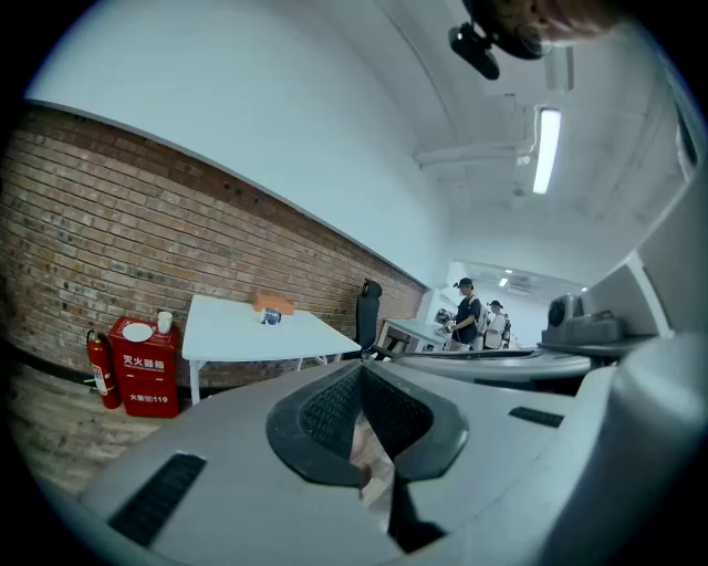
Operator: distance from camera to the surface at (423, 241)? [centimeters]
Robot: ~222.0 centimeters.
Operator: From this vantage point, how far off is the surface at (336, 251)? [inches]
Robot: ~54.1 inches.
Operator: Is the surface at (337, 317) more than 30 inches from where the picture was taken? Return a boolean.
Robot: True
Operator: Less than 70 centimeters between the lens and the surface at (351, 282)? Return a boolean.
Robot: False
